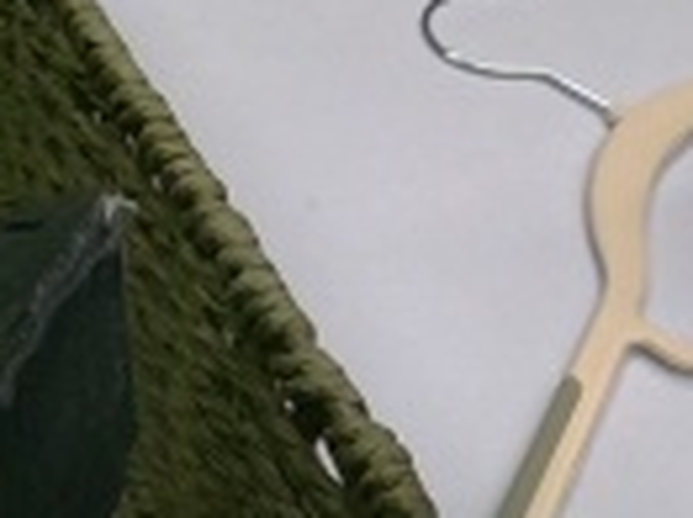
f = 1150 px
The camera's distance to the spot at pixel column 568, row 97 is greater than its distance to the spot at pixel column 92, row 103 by 184 millimeters.
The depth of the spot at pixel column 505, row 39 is 391 millimeters.
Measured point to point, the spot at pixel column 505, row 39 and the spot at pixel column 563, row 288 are 112 millimeters apart.
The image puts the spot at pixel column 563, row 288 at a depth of 316 millimeters.
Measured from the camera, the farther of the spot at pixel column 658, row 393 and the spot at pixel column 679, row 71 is the spot at pixel column 679, row 71.
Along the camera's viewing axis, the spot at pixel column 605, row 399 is 290 millimeters out.
